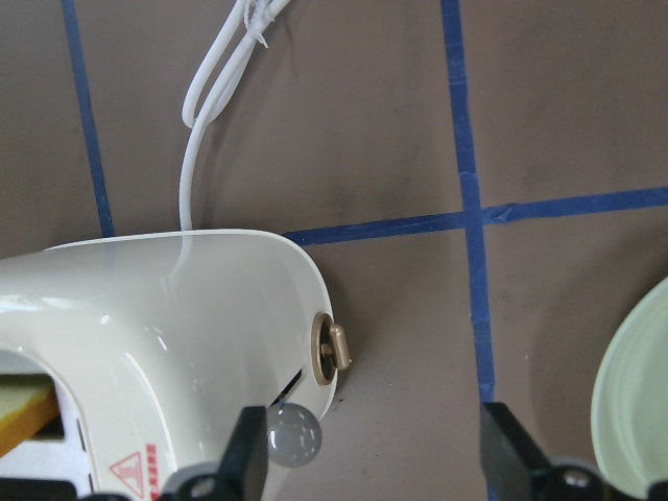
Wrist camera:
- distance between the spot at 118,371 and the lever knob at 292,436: 0.064 meters
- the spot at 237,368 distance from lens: 0.184 meters
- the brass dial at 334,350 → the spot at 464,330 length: 0.081 meters
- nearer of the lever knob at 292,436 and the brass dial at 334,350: the lever knob
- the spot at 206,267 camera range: 0.219 meters
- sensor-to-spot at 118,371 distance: 0.160 meters
